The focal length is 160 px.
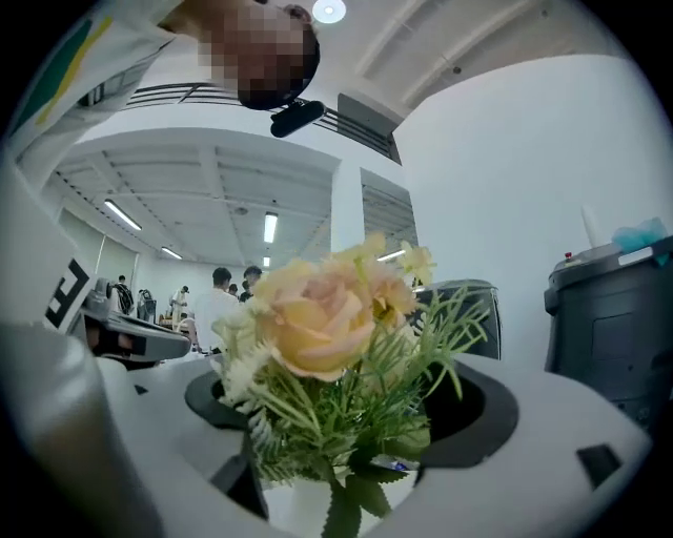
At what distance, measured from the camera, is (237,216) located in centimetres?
278.6

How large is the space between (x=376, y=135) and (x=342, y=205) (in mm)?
2082

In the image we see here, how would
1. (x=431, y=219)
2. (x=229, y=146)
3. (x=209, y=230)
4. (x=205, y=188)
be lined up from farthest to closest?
(x=209, y=230) → (x=205, y=188) → (x=431, y=219) → (x=229, y=146)

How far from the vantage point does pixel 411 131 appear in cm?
176.8

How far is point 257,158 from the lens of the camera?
1.558 m

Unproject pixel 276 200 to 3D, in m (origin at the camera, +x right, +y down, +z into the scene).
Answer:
(-1.023, -1.153, 2.397)

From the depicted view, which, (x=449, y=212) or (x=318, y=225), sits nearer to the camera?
(x=449, y=212)

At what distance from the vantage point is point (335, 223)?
4.544ft

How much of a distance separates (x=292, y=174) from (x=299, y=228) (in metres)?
1.581

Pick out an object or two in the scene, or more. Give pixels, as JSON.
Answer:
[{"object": "flowers", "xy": [314, 314]}, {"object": "white vase", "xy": [290, 505]}]

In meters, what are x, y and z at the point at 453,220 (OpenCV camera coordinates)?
(1.133, -0.491, 1.321)

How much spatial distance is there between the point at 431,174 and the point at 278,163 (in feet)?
6.081

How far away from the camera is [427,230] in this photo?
1.594 meters

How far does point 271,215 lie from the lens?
7.453 feet

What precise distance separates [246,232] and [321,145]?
298.4 cm

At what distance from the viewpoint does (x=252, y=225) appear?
316.7 cm

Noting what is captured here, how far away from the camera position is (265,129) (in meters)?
1.106

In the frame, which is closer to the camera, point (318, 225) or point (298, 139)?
point (298, 139)
